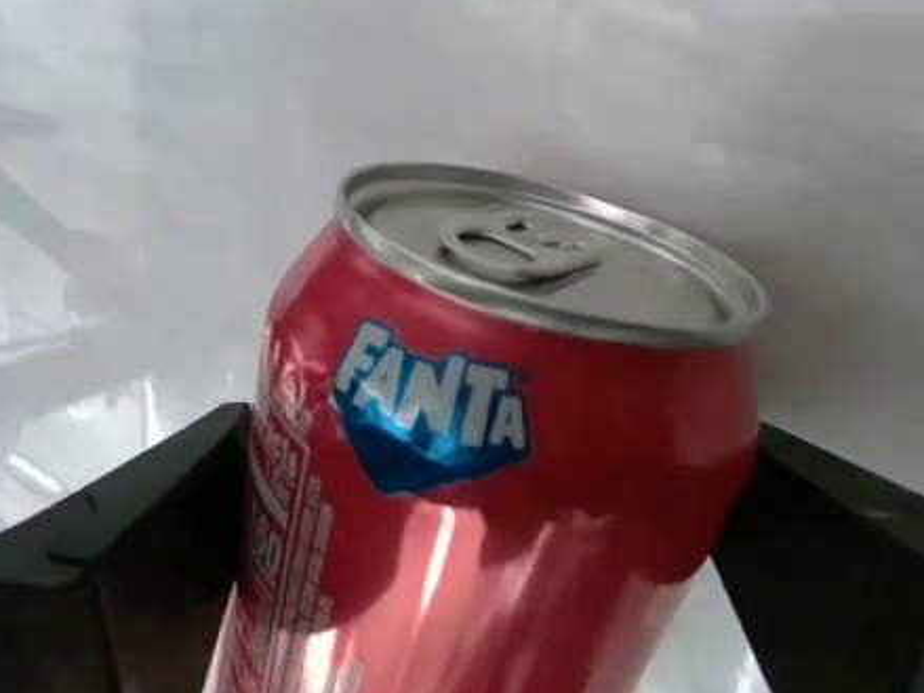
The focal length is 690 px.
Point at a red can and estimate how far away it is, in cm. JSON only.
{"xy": [508, 418], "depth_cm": 6.4}
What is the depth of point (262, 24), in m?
0.15
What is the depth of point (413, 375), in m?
0.07
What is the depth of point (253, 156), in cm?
16.0
